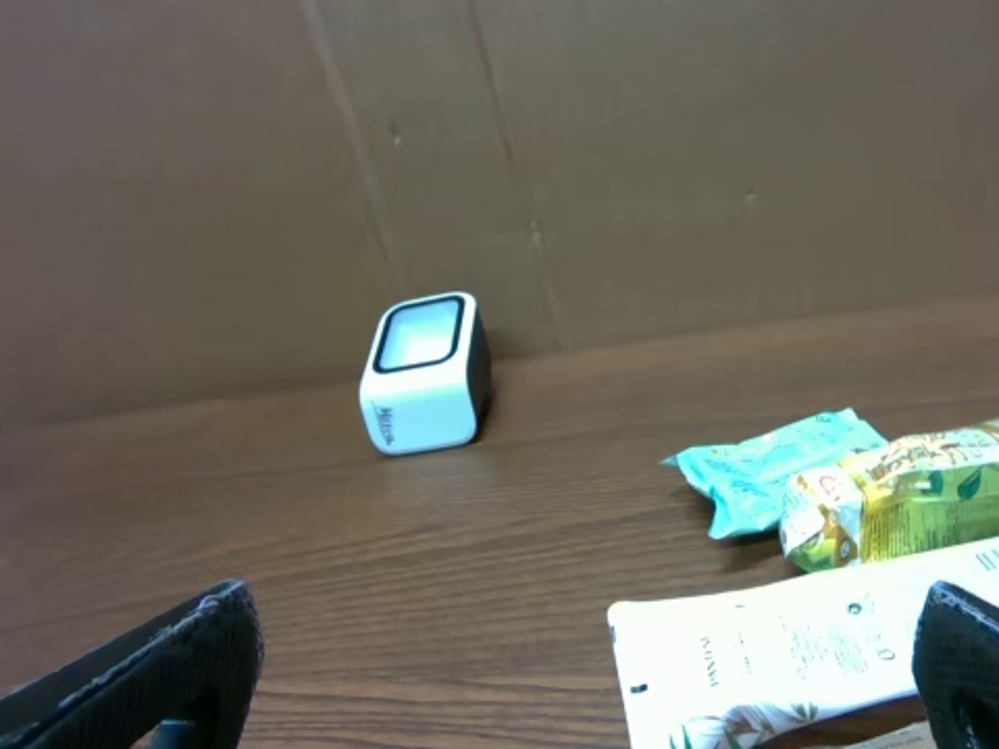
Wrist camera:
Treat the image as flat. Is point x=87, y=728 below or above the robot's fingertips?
below
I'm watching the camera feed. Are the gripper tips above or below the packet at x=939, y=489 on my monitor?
below
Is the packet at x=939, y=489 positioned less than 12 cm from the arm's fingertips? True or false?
false
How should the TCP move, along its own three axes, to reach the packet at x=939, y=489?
right 15.8 cm; down 10.3 cm; forward 18.2 cm
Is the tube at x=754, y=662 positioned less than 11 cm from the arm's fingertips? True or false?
false
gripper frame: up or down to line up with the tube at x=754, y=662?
down
